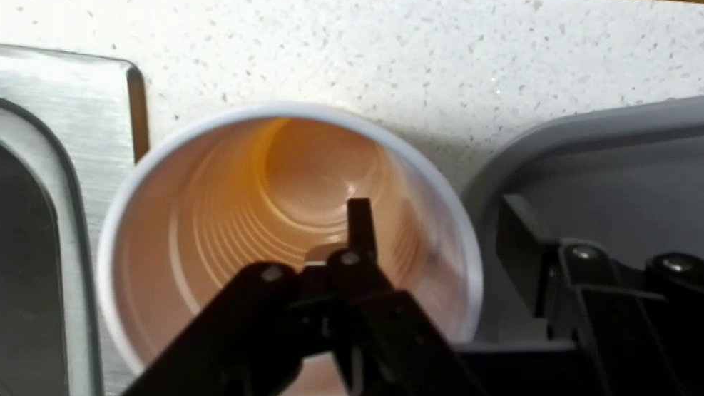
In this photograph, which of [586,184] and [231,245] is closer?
[231,245]

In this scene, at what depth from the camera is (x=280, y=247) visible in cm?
22.2

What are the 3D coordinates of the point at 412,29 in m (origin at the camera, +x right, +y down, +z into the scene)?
(0.026, -0.072, 0.220)

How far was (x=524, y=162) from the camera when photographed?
0.716 feet

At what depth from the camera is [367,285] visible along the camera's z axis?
0.114 m

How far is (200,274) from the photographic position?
169mm

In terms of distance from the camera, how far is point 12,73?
227 mm

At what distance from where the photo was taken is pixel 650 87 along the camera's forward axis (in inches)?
8.86

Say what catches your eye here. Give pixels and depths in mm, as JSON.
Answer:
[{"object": "gray tray", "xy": [666, 165], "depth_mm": 233}]

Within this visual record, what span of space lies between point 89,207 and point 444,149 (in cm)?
16.9

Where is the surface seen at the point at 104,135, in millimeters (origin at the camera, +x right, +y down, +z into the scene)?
(-113, -28, 234)

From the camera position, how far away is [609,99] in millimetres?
227

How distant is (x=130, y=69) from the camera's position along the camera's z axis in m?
0.225

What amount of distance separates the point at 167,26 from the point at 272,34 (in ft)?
0.150

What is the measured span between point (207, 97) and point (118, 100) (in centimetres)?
3.9

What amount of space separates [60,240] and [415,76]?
0.623ft

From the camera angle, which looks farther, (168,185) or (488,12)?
(488,12)

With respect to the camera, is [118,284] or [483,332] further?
[483,332]
